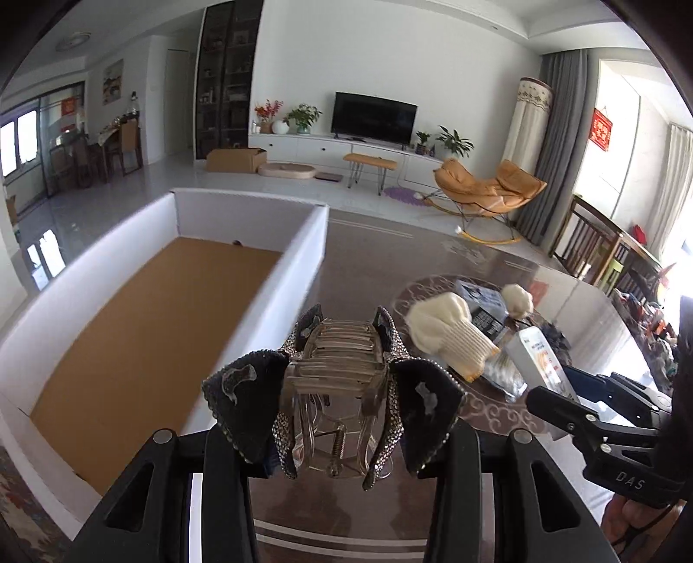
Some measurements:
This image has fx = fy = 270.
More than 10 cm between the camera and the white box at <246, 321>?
yes
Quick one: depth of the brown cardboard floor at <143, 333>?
roughly 0.28 m
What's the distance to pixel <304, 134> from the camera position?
roughly 2.44 m
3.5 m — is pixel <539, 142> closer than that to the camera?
yes
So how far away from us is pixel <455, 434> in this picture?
roughly 0.07 m
